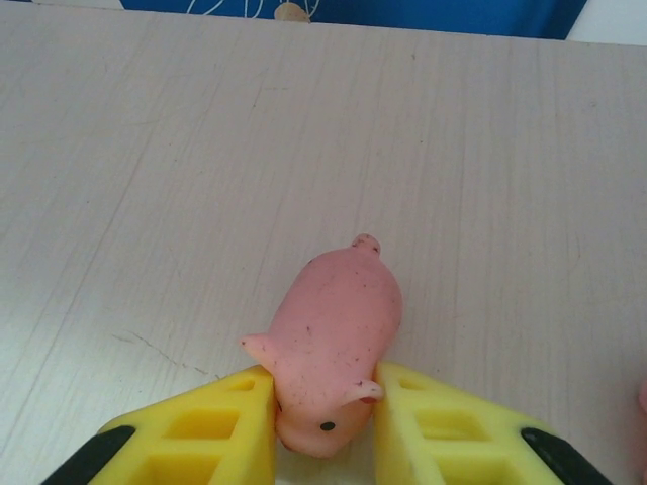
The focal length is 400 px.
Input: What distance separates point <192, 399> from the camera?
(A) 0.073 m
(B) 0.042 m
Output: A
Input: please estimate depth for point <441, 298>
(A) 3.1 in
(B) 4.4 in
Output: B
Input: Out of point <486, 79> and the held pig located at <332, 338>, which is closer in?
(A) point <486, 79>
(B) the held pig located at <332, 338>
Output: B
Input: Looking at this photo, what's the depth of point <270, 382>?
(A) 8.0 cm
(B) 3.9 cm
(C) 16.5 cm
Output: A
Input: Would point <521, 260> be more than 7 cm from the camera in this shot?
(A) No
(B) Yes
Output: B
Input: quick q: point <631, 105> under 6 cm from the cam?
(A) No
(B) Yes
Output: A
